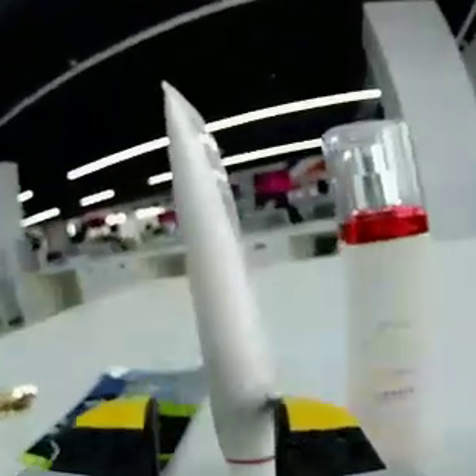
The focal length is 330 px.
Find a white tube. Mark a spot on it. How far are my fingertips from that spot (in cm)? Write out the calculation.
Where the fingertips would meet: at (246, 388), depth ≈ 12.8 cm
White tube: at (239, 360), depth ≈ 9.9 cm
Forward = object depth - fingertip depth = 9.9 - 12.8 = -2.9 cm
Right of the fingertips ≈ -0.5 cm
Down from the fingertips ≈ -2.2 cm
Total distance = √(forward² + right² + down²) = √((-2.9)² + (-0.5)² + (-2.2)²) = 3.7 cm
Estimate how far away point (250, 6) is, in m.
2.143
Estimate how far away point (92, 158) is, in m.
4.523
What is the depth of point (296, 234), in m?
2.290
